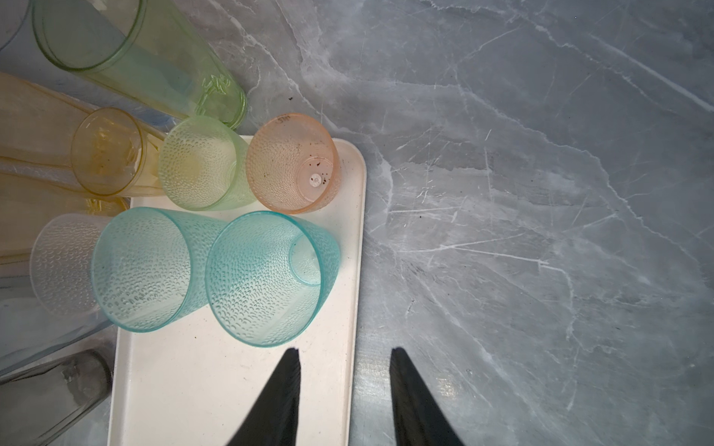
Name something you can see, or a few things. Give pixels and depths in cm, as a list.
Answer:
- tray [182,389]: 28.8 cm

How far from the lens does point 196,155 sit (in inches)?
8.06

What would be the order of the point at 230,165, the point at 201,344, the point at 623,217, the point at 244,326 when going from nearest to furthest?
the point at 244,326 < the point at 230,165 < the point at 623,217 < the point at 201,344

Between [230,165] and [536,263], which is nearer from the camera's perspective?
[230,165]

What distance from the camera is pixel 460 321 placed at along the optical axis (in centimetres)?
25.8

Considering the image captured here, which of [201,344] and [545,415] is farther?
[201,344]

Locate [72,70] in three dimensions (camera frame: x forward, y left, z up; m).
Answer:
(0.152, 0.179, 0.090)

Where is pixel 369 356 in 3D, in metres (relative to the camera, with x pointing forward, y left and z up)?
(0.267, -0.012, -0.128)

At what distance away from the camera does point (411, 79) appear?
0.879ft

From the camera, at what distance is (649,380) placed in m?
0.24

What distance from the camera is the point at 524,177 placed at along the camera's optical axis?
10.00 inches

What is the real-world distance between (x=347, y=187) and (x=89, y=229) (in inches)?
8.56

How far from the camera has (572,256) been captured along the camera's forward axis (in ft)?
0.81

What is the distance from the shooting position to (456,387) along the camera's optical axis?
0.26 m

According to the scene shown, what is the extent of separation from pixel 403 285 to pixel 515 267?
0.353 ft

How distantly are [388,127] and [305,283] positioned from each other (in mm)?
175

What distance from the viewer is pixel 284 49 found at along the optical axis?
11.18 inches

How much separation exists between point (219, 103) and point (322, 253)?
0.617ft
